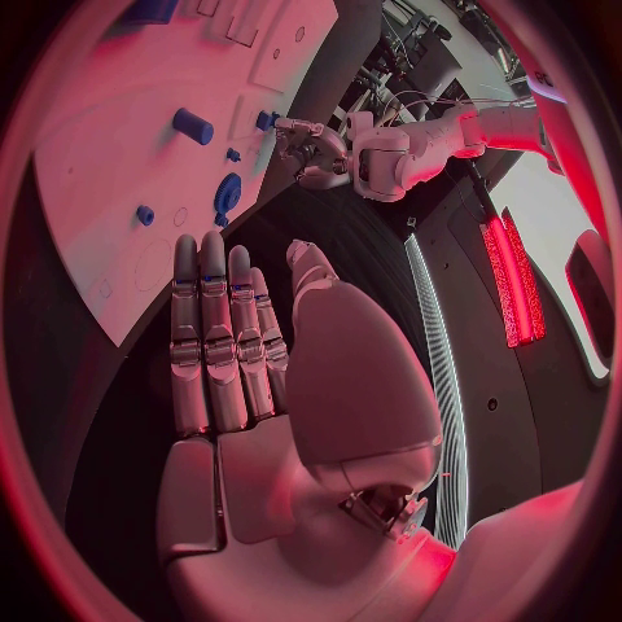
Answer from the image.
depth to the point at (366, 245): 1615 millimetres
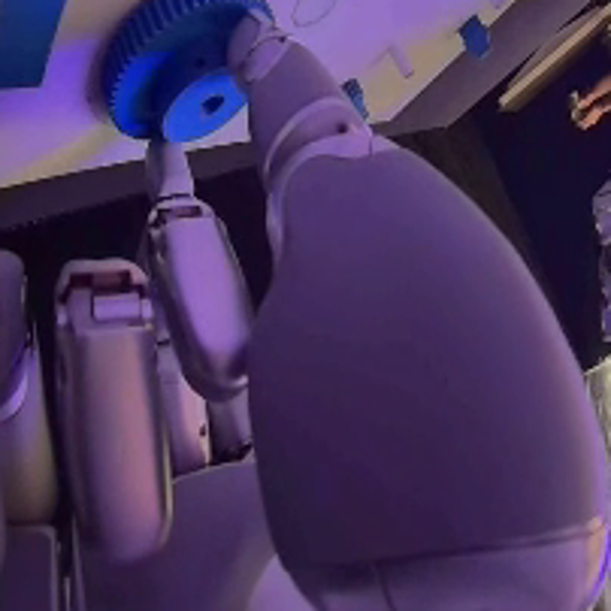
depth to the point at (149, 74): 103 millimetres
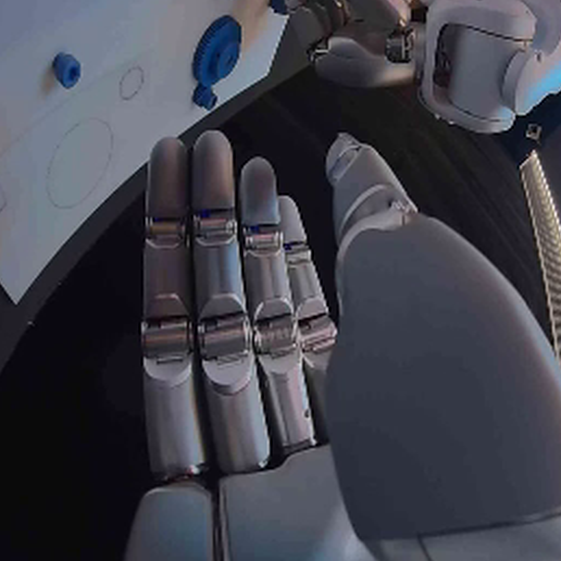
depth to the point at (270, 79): 438 millimetres
